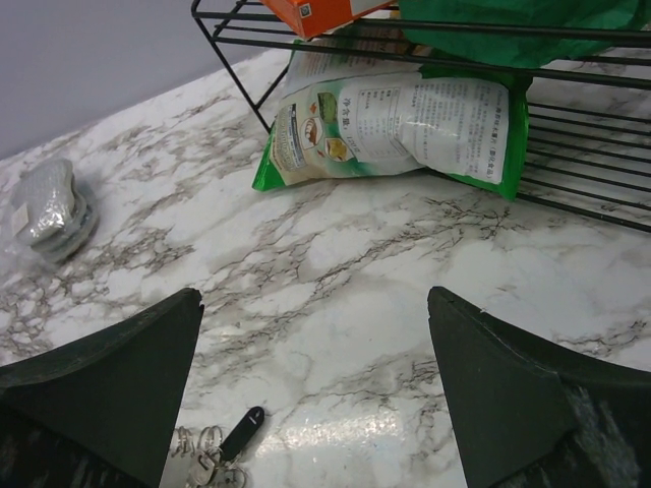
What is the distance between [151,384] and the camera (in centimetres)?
10.9

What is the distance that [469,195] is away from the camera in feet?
1.197

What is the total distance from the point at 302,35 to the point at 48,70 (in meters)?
0.574

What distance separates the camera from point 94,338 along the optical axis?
9.9 cm

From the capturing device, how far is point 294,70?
398 mm

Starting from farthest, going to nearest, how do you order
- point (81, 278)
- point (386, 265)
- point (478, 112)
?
point (81, 278) > point (386, 265) > point (478, 112)

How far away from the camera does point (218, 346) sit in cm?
38.4

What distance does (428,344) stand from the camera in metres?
0.316

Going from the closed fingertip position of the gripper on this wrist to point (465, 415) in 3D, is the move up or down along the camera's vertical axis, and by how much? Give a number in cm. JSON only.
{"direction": "down", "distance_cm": 2.8}

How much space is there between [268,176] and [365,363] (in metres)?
0.222

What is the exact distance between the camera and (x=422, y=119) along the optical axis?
0.298 meters

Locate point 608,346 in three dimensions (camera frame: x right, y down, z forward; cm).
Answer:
(19.4, 6.9, 27.2)

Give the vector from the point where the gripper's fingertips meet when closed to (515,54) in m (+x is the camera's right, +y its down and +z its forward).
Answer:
(0.114, -0.130, 0.079)

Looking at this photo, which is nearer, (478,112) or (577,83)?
(478,112)

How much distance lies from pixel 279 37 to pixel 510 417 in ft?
2.056

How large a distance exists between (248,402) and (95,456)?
27.9 cm

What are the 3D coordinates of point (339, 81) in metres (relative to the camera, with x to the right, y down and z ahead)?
(0.009, -0.141, 0.341)

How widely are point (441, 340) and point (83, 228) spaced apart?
52.8cm

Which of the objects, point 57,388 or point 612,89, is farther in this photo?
point 612,89

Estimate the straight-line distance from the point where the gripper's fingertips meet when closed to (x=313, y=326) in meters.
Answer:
0.216

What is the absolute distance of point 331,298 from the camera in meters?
0.366

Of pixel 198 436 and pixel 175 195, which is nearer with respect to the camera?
pixel 198 436

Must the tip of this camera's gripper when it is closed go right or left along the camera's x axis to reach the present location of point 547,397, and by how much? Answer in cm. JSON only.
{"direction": "right", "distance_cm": 4.4}

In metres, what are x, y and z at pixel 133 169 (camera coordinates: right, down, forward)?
(-0.283, -0.112, 0.578)

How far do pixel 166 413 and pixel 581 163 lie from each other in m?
0.367

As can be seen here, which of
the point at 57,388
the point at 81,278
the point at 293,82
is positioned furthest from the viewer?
the point at 81,278

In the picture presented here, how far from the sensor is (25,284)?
53.9cm
